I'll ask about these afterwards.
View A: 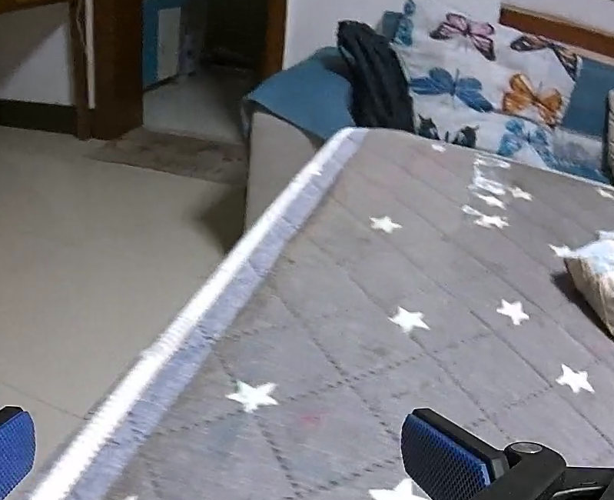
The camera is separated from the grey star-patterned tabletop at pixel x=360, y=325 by 0.330 meters.
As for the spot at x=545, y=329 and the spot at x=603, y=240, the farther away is the spot at x=603, y=240.
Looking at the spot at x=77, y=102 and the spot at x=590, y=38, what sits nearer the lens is the spot at x=590, y=38.
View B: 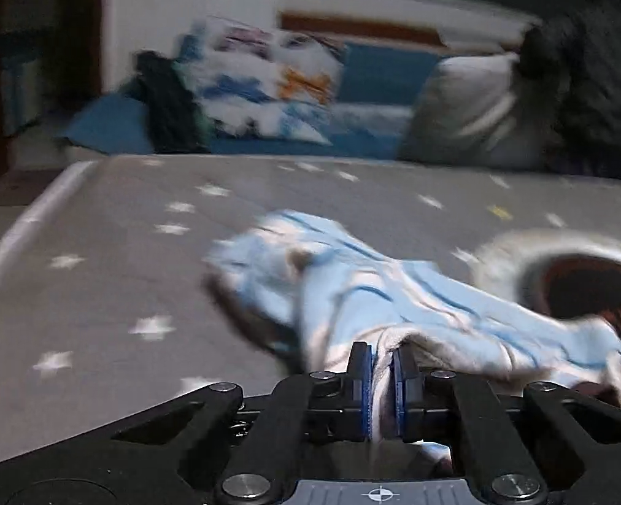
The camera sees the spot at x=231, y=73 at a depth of 1.625 meters.
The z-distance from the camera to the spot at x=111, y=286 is 0.343 meters.
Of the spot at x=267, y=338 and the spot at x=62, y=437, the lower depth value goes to the spot at x=62, y=437.
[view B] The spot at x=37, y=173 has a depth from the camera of 2.175 meters.
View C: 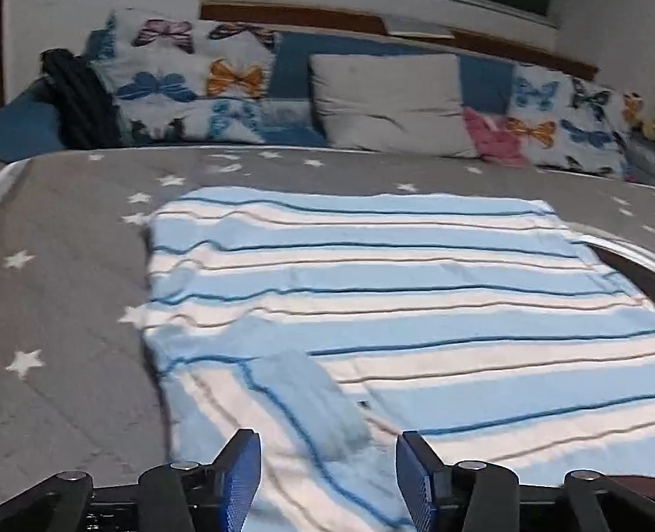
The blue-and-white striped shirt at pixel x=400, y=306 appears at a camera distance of 0.336 meters.
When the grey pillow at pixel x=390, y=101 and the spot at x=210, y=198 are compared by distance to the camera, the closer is the spot at x=210, y=198.
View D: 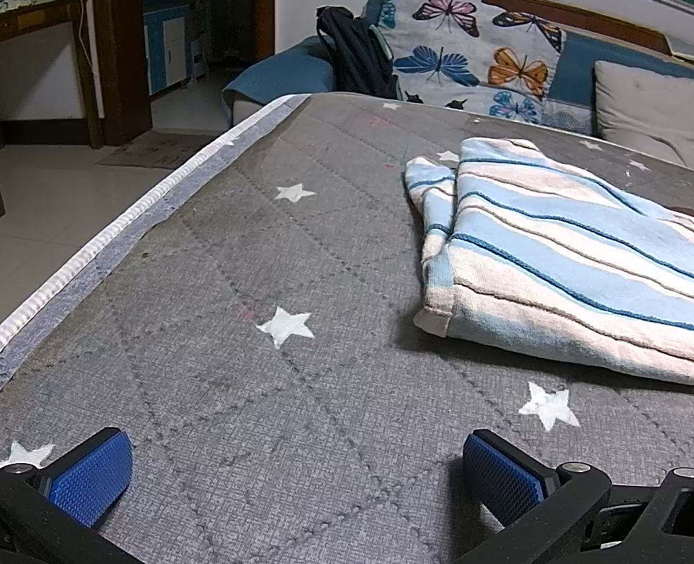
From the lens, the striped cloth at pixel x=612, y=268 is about 0.216 meters away.
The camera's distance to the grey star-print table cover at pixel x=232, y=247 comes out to 0.258 meters.
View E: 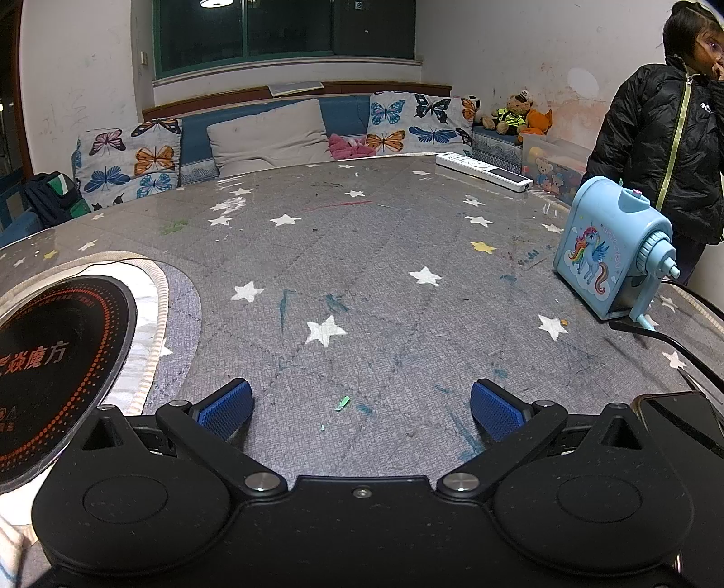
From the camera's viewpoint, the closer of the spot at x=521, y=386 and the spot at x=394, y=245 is the spot at x=521, y=386.
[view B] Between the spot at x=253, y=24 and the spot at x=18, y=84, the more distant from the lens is the spot at x=18, y=84.
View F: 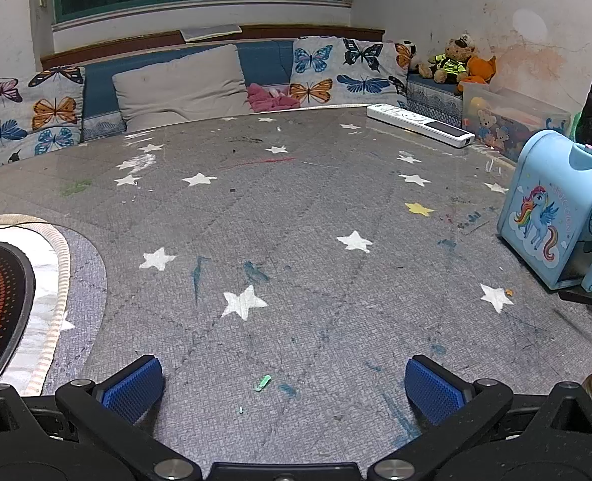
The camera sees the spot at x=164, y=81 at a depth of 1.496 meters.
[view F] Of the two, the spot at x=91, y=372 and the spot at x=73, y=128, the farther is the spot at x=73, y=128.
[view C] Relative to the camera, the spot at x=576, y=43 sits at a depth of 2.580 meters.
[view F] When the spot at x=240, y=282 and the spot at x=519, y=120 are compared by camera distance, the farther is the spot at x=519, y=120.
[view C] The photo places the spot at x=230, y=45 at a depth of 1.655 meters.
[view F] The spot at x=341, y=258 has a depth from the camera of 0.222 meters.
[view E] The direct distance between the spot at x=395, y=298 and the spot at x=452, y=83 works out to 2.458 meters.
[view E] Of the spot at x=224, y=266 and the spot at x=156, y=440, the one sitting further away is the spot at x=224, y=266.
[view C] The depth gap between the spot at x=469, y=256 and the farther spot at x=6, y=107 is 0.777 meters.
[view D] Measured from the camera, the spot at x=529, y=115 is 1.540 meters away.
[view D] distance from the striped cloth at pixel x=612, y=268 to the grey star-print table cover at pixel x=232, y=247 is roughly 0.185 meters
